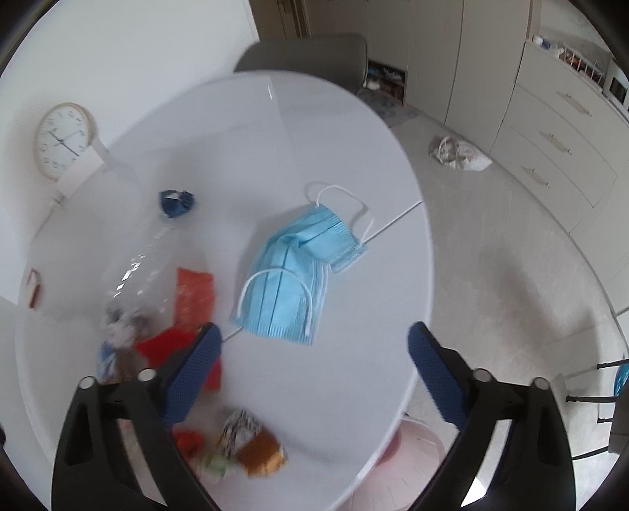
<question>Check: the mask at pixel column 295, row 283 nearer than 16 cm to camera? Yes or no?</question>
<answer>No</answer>
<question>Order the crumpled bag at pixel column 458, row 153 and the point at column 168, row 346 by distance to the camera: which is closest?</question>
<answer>The point at column 168, row 346</answer>
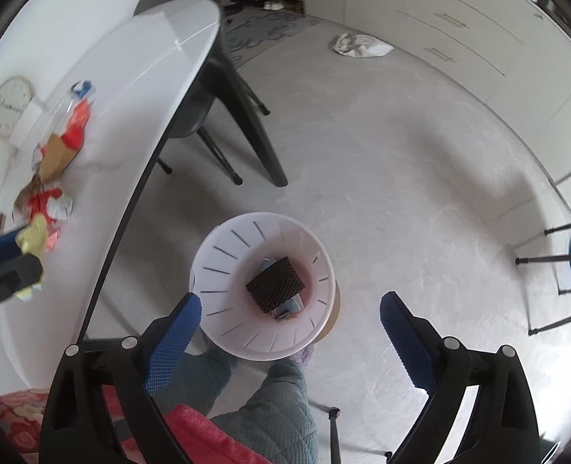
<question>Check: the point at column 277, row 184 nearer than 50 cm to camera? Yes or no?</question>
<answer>No</answer>
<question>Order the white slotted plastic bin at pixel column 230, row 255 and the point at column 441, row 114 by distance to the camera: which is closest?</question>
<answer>The white slotted plastic bin at pixel column 230, row 255</answer>
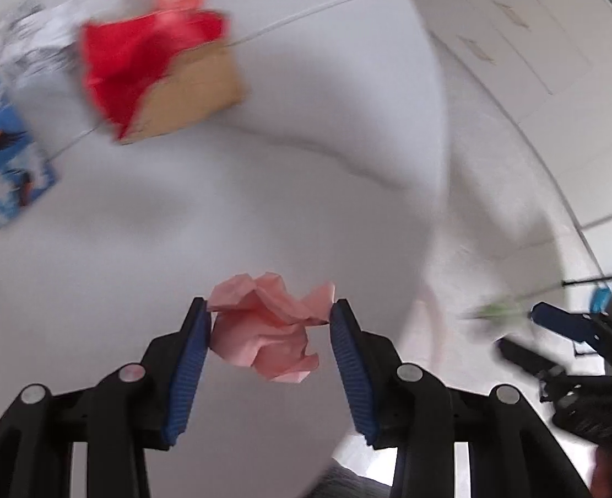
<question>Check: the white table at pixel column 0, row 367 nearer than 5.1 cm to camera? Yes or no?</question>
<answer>No</answer>
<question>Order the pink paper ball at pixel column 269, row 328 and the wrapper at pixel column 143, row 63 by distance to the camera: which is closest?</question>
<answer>The pink paper ball</answer>
